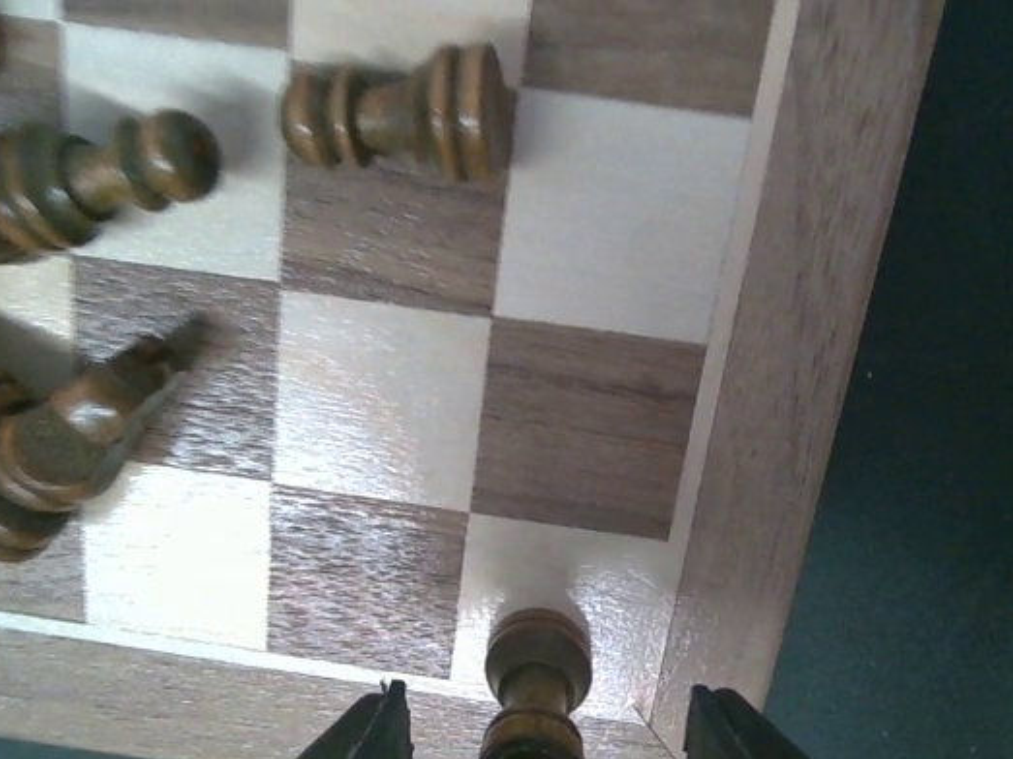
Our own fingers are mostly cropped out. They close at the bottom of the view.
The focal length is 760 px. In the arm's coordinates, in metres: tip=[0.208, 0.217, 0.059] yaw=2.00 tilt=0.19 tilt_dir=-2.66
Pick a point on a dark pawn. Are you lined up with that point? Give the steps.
Dark pawn: at (442, 115)
Where the gripper would land: (548, 730)
Gap right in the picture ≈ -0.012 m
Gap up in the picture ≈ 0.075 m
Picture right, in the arm's axes = (cos(yaw), sin(yaw)) = (cos(2.00), sin(2.00)) = (-0.416, 0.909)
Picture up, in the arm's axes = (-sin(yaw), cos(yaw)) = (-0.909, -0.416)
Move = gap right * picture right + gap up * picture up = -0.012 * (-0.416, 0.909) + 0.075 * (-0.909, -0.416) = (-0.063, -0.042) m
Goal = tip + move = (0.208, 0.217) + (-0.063, -0.042) = (0.145, 0.175) m
Distance to move = sqrt((-0.063)^2 + (-0.042)^2) = 0.076 m
Lined up (within 0.02 m)? 0.076 >= 0.02, so no
